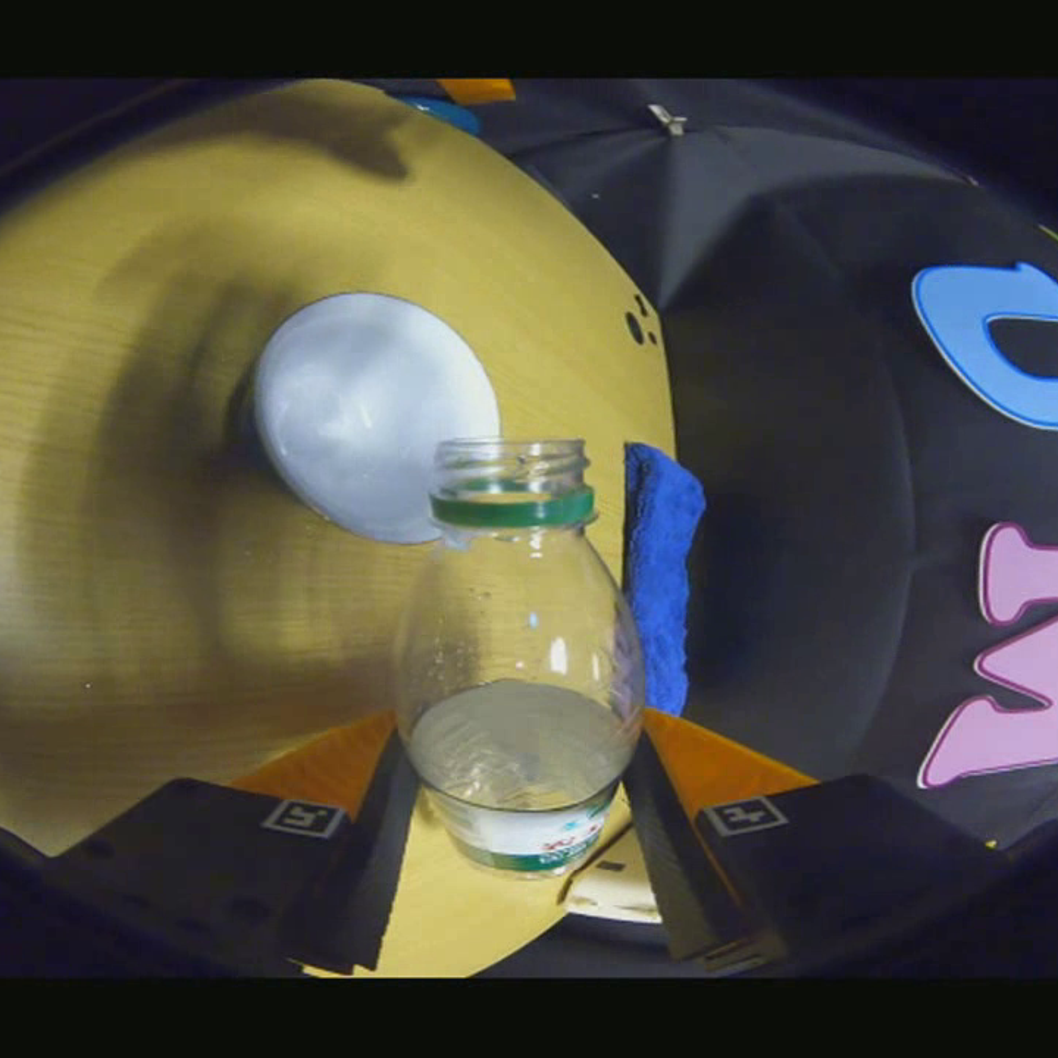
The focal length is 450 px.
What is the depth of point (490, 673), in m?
0.10
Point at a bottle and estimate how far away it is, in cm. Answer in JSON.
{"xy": [519, 641], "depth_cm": 9.6}
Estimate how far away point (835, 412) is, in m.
0.35
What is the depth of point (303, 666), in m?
0.14
